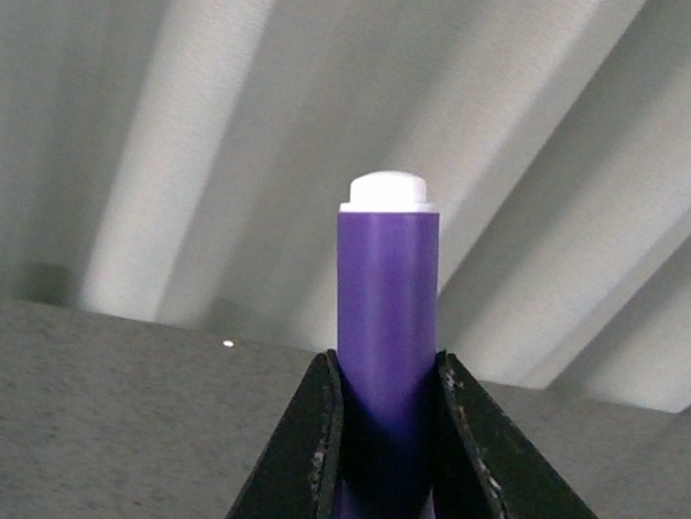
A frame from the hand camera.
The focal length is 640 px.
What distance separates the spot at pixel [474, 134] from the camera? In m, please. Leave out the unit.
0.380
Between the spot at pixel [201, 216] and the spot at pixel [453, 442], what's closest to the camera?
spot at pixel [453, 442]
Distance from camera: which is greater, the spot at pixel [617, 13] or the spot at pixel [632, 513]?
spot at pixel [632, 513]
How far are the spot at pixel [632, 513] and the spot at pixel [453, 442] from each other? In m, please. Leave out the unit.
0.492
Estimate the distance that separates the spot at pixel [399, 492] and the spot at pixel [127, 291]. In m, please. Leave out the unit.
0.347
